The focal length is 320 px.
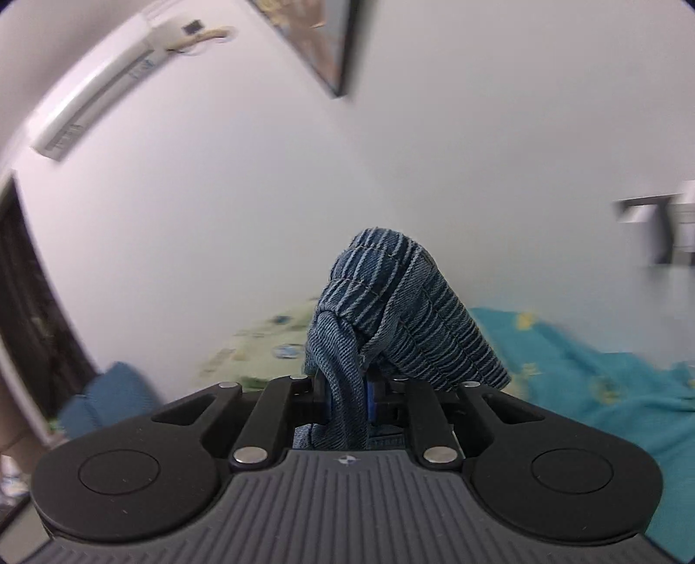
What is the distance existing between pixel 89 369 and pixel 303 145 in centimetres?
155.0

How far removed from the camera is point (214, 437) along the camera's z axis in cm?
6.3

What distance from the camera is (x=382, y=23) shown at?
424 mm

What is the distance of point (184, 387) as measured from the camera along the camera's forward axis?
119.8 centimetres

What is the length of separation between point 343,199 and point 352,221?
0.091 meters

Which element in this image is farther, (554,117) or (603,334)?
(603,334)

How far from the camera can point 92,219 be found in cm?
110.4

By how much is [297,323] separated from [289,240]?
32.8 centimetres

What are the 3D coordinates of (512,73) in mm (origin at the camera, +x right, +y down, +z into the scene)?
(197, -250, 291)

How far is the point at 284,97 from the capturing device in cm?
113.1

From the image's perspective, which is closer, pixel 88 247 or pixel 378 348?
pixel 378 348

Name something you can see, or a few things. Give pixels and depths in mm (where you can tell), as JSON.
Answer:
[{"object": "jeans", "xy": [391, 316], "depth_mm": 114}, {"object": "air conditioner", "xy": [100, 87]}]

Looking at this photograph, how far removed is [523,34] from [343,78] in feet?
1.976

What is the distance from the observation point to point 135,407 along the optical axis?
1107 millimetres

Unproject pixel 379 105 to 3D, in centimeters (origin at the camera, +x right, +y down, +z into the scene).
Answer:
(7.4, -41.6, 68.2)

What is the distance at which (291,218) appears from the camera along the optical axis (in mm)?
1182

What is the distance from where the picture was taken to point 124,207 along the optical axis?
1.117 meters

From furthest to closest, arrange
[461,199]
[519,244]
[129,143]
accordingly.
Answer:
1. [129,143]
2. [461,199]
3. [519,244]
